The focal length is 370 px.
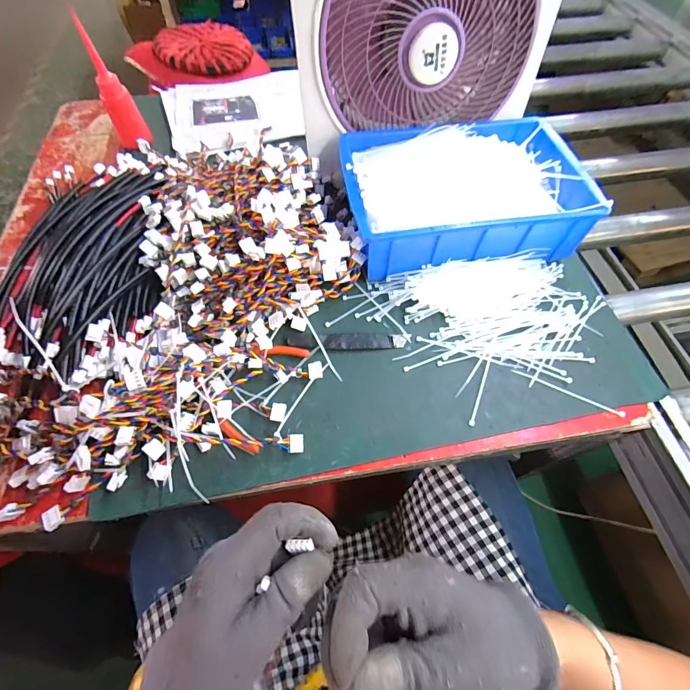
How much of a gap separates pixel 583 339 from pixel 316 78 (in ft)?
1.496

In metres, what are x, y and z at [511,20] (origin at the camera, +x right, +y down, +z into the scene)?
(0.197, -0.383, 0.431)

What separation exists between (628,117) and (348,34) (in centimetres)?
67.2

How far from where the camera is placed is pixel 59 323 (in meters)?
0.388

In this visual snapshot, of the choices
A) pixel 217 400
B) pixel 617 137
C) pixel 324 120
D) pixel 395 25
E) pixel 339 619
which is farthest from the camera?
pixel 617 137

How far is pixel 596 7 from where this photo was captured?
1.067 m

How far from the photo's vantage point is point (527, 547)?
17.64 inches

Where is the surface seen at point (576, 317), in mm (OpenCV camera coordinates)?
(281, -34, 444)

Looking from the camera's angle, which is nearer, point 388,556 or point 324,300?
point 324,300

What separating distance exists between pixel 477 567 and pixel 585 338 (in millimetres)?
300

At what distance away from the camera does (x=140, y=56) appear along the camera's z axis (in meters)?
1.187

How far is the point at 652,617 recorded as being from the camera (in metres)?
0.804

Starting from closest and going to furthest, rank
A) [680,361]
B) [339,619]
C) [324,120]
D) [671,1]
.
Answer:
[339,619] → [324,120] → [680,361] → [671,1]

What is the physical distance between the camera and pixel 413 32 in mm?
421

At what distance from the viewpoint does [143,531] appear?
1.642 feet

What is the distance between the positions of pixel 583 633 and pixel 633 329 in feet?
2.215

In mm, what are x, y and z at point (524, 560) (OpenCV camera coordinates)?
(215, 258, 436)

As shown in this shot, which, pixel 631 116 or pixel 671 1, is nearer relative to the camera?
pixel 631 116

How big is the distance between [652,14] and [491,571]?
141.8 centimetres

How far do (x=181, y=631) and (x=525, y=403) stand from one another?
35.8 centimetres

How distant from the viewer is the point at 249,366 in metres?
0.388

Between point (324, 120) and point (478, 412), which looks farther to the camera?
point (324, 120)

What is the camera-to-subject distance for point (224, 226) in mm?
445
